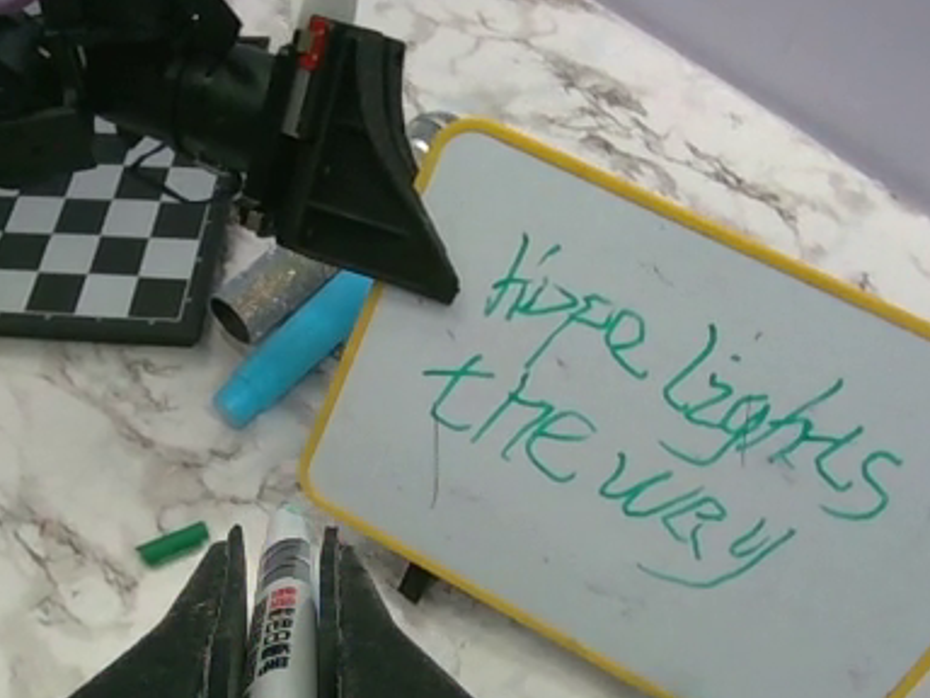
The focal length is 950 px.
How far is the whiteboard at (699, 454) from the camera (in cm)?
44.3
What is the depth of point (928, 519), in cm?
39.4
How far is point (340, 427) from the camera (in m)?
0.486
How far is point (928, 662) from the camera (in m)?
0.412
